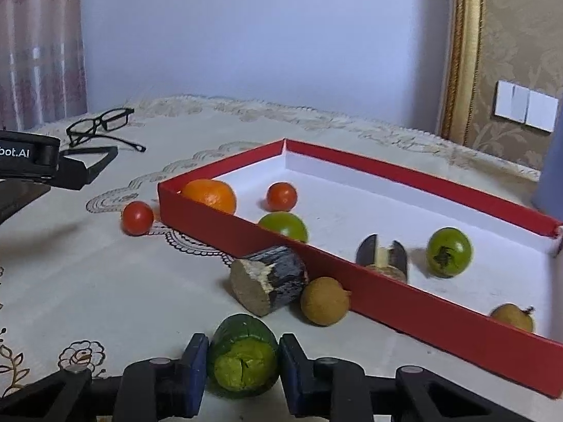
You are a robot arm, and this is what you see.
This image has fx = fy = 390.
(1) I'd like to know the width of the small brown fruit at <325, 302>.
Solution: 0.026 meters
(2) Of the red tomato at <137, 216> and the red box at <542, 364>, which has the smaller depth?
Solution: the red box
(3) Give me the width of the red tomato at <137, 216>, please.
Solution: 0.026 meters
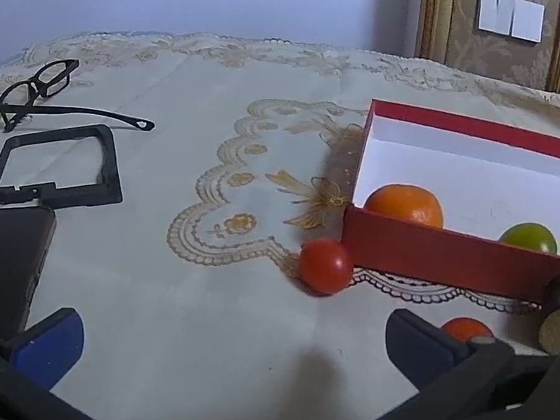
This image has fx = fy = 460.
(4) I'd like to know the width of the red cherry tomato at <325, 259>.
Solution: 0.026 meters
(5) Of the red cherry tomato at <325, 259> and the red box at <493, 176>, which has the smaller depth?
Solution: the red cherry tomato
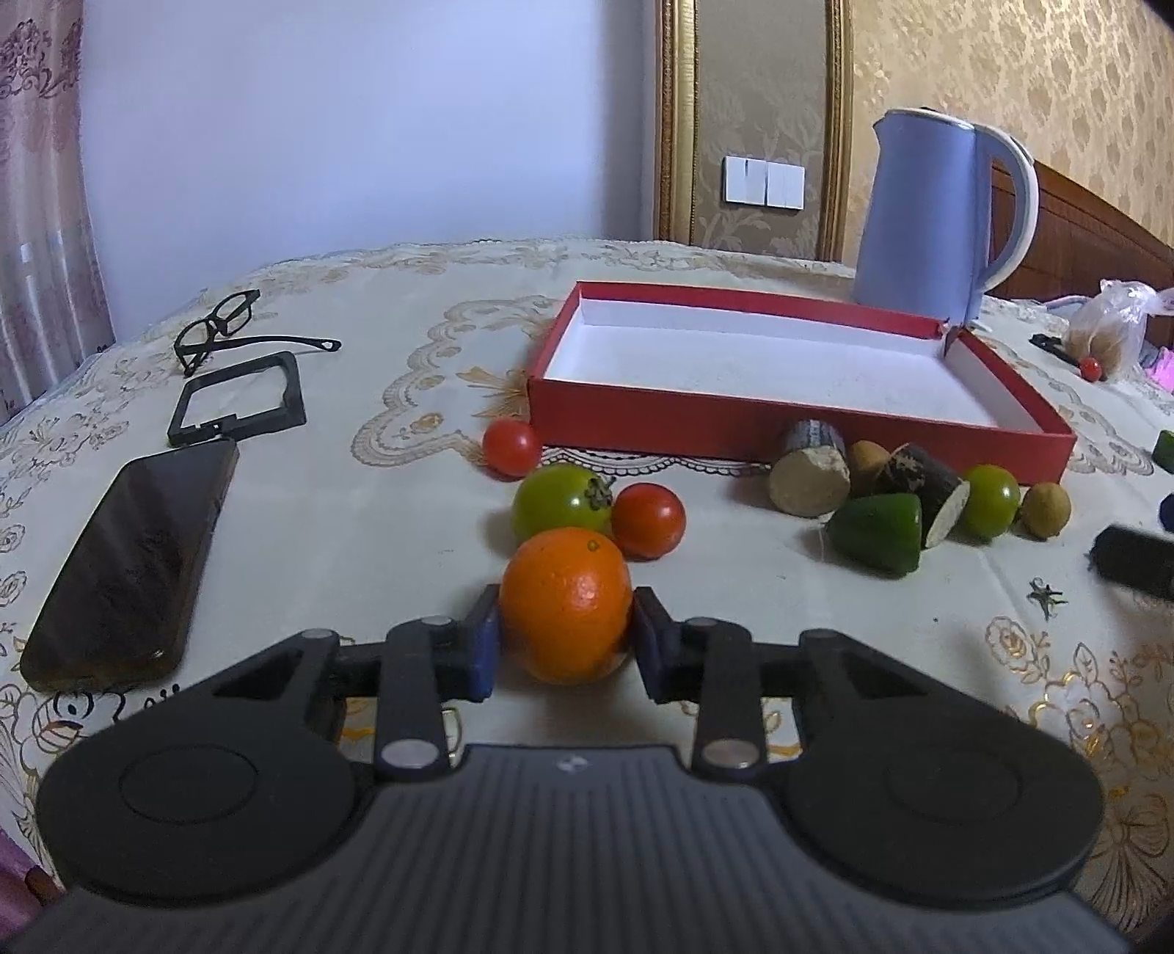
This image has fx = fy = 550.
(6) I'd like to know the width of the orange at <564, 597>.
Solution: 0.033 meters
(7) Of the orange at <564, 597> and the small red tomato at <646, 511>, which has the smaller depth?
Solution: the orange
